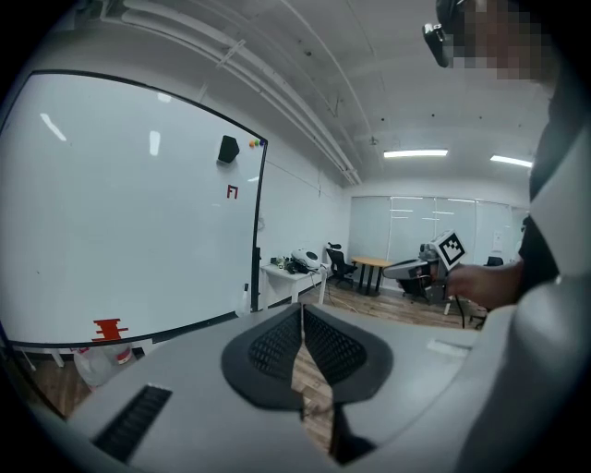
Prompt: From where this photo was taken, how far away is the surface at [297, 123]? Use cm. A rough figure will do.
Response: approx. 161 centimetres

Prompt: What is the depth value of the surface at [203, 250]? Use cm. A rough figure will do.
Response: approx. 49 centimetres

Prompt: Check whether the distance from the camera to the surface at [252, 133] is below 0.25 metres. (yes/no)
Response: no

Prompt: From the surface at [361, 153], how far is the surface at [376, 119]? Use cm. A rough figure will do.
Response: approx. 102 centimetres

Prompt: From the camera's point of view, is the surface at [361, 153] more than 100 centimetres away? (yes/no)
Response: yes

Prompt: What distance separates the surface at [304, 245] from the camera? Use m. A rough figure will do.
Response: approx. 2.58 metres

